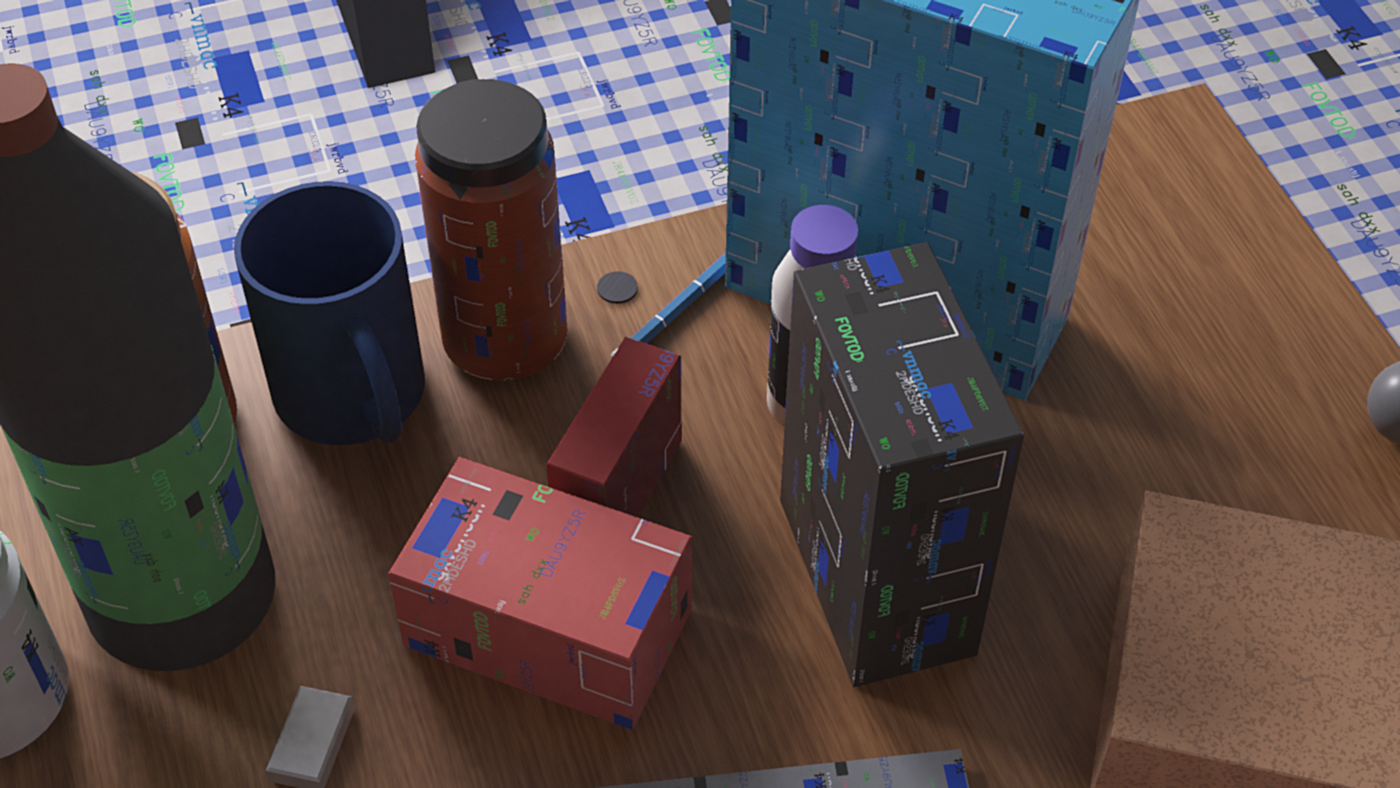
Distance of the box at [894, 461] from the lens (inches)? The box at [894, 461] lies at roughly 30.7 in from the camera.
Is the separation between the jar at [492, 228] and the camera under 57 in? yes
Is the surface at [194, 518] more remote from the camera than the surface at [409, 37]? no
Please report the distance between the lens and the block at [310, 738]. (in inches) By my estimate, the block at [310, 738] is 34.5 in from the camera.
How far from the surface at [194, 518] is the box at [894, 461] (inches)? From the box at [894, 461] to the surface at [194, 518] it is 11.5 in.
